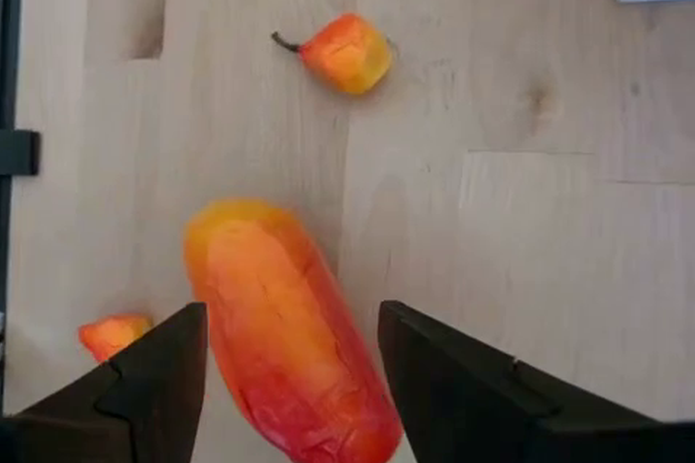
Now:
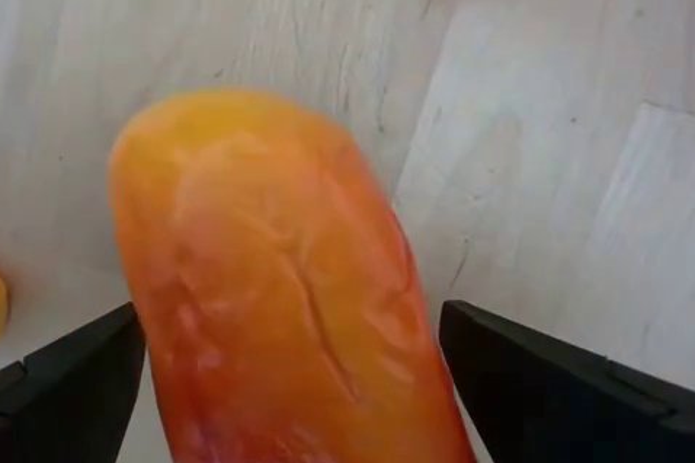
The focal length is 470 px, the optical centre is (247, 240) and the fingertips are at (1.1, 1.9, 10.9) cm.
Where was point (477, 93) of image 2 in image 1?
[371, 169]
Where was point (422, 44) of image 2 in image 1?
[336, 149]
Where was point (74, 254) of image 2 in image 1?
[181, 298]
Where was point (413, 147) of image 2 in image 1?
[344, 205]
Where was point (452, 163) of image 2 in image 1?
[368, 211]
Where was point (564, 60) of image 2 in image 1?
[414, 140]
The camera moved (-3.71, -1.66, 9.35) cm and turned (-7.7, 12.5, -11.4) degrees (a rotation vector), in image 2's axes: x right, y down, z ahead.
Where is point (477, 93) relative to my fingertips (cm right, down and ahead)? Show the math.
Match in image 1: (371, 169)
Lens distortion: small
With the camera's turn undone = (371, 169) rotated by (7.7, -12.5, 11.4) degrees = (286, 123)
Disparity in x = 286 - 477 = -191 px
Pixels from centre = 286 - 247 = 39 px
Depth = (focal length * move right - pixels from centre * move ahead) / disparity = (470 * (-3.71) - 39 * 9.35) / (-191) = (-1743.7 - 364.65) / (-191) = -2108.35 / (-191) = 11.0 cm
Right of the camera = (x - centre x) * depth / focal length = (477 - 247) * 11.0 / 470 = 5.4 cm
Down from the camera = (y - centre y) * depth / focal length = (93 - 240) * 11.0 / 470 = -3.4 cm
From the fingertips = (right, down, depth) - fingertips = (5.4, -3.4, 11.0) - (1.1, 1.9, 10.9) = (4.3, -5.3, 0.1) cm
Would closing now pinch that exact spot? no
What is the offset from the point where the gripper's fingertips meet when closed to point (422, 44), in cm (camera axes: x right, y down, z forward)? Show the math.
Match in image 1: (336, 149)
Lens distortion: small
With the camera's turn undone = (336, 149) rotated by (7.7, -12.5, 11.4) degrees = (257, 94)
Disparity in x = 257 - 422 = -165 px
Pixels from centre = 257 - 247 = 10 px
Depth = (focal length * move right - pixels from centre * move ahead) / disparity = (470 * (-3.71) - 10 * 9.35) / (-165) = (-1743.7 - 93.5) / (-165) = -1837.2 / (-165) = 11.1 cm
Right of the camera = (x - centre x) * depth / focal length = (422 - 247) * 11.1 / 470 = 4.1 cm
Down from the camera = (y - centre y) * depth / focal length = (44 - 240) * 11.1 / 470 = -4.6 cm
From the fingertips = (right, down, depth) - fingertips = (4.1, -4.6, 11.1) - (1.1, 1.9, 10.9) = (3.0, -6.5, 0.2) cm
Would closing now pinch that exact spot? no
